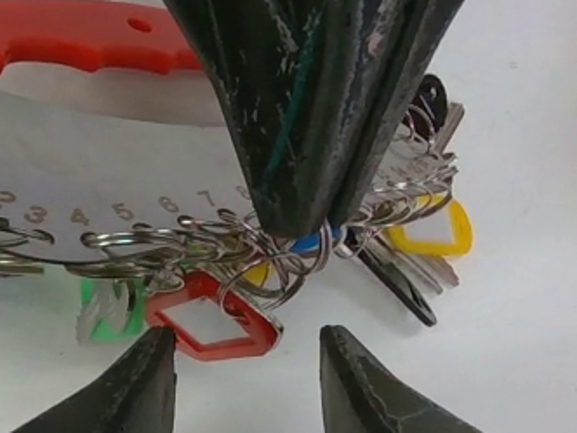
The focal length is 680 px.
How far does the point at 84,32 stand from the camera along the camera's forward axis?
0.553 ft

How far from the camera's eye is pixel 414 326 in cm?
23.7

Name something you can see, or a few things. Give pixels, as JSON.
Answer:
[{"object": "red tag", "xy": [211, 322]}, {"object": "grey numbered plate", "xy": [105, 173]}, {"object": "keyring", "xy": [49, 33]}, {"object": "yellow tag", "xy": [431, 228]}]

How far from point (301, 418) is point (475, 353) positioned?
77mm

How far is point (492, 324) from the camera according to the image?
255 millimetres

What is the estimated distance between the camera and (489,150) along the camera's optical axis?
0.27 metres

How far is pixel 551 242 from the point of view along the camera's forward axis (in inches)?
10.91

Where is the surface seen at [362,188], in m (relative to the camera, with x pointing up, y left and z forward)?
(0.004, -0.012, 0.113)

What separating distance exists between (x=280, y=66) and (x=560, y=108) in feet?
0.73

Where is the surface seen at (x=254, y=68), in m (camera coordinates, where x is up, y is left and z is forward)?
(0.022, 0.005, 0.104)

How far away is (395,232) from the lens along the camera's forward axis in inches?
8.57

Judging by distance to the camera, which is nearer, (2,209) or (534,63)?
(2,209)

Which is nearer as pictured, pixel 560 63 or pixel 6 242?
pixel 6 242

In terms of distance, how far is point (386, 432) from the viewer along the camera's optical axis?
0.283ft

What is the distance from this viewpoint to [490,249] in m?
0.26

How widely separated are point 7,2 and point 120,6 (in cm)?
3.5

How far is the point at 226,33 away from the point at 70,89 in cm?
9.4

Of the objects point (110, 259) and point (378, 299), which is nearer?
point (110, 259)
